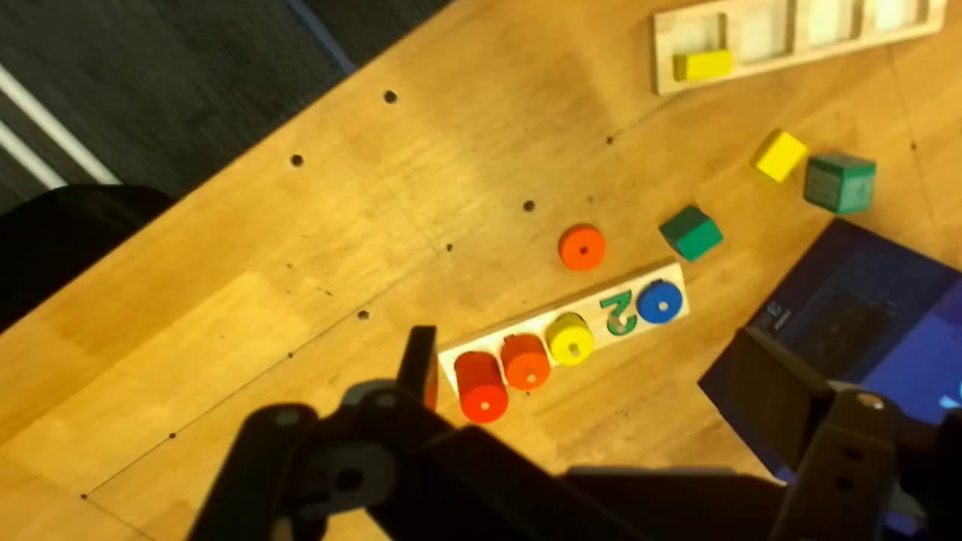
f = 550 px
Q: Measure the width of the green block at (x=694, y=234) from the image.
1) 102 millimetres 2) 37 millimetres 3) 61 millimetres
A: 2
